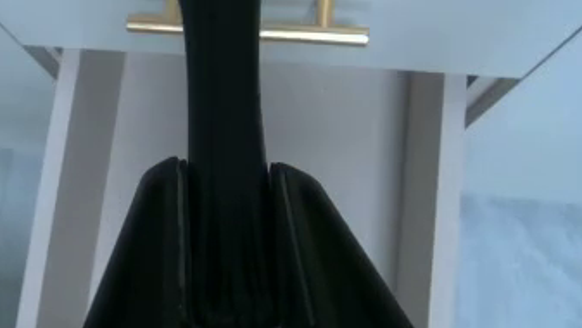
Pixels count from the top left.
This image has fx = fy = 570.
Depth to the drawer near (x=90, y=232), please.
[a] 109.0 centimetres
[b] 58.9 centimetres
b
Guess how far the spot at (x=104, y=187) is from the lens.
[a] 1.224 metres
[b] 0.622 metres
b
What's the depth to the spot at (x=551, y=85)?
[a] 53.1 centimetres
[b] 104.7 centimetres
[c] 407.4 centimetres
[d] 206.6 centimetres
a
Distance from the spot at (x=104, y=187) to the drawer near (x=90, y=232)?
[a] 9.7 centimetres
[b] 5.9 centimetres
b
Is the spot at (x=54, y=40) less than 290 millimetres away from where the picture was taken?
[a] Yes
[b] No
b
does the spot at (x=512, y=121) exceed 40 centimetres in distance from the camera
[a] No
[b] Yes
b
